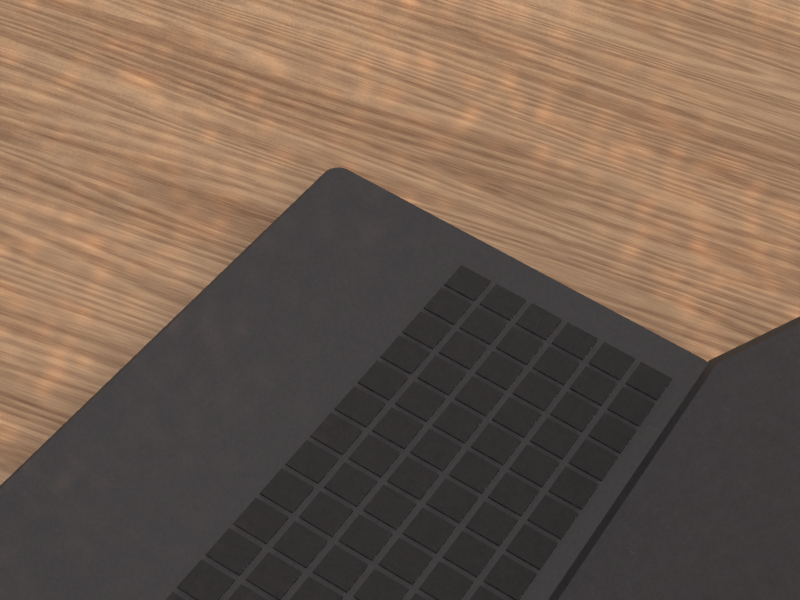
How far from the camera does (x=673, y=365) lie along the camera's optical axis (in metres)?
0.820

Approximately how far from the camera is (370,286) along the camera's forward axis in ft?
2.704

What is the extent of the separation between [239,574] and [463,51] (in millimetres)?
375

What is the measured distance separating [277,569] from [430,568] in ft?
0.202

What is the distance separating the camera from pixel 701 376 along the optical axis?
81.6 cm

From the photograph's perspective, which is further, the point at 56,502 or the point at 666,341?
the point at 666,341

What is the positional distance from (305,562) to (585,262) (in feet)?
0.787

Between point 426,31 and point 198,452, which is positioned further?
point 426,31

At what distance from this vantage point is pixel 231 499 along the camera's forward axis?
0.729m

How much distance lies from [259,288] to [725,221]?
9.89 inches

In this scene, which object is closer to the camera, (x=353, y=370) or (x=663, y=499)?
(x=663, y=499)

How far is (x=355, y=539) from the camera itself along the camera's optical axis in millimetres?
724

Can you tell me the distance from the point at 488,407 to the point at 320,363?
0.248 ft

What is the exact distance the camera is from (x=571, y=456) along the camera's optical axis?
0.773 m

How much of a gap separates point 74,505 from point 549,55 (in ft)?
1.323

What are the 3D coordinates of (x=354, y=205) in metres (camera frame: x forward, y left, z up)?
(0.860, 0.022, 0.045)

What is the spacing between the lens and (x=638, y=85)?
3.209ft

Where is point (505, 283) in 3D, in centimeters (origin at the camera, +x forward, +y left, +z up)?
(84.0, -4.9, 0.8)

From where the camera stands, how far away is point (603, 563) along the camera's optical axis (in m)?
0.707

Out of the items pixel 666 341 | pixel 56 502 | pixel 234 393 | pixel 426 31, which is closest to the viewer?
pixel 56 502

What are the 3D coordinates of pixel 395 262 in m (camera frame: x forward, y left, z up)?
(0.837, 0.002, 0.017)

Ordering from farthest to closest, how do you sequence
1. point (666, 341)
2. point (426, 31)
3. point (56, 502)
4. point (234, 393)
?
point (426, 31) → point (666, 341) → point (234, 393) → point (56, 502)

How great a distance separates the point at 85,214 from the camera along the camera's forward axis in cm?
84.4
